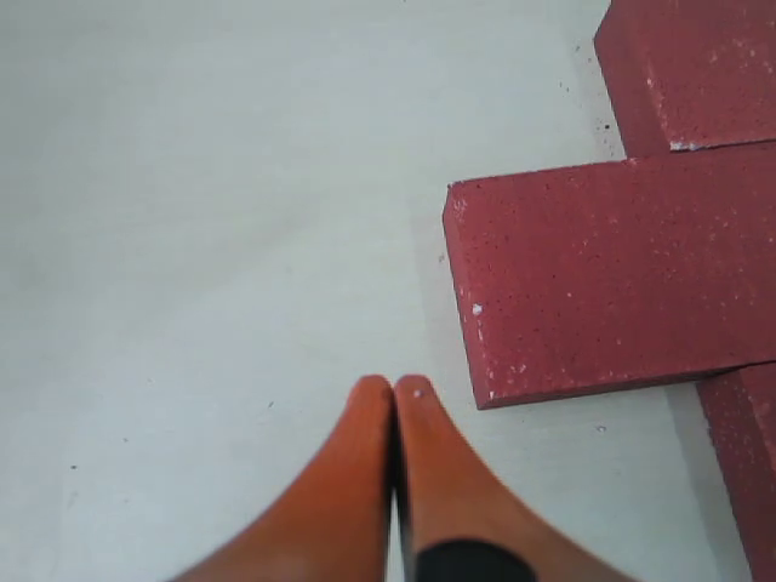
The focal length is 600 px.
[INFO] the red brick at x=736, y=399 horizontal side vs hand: right
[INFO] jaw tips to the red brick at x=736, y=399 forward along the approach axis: 16 cm
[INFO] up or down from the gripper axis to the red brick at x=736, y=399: down
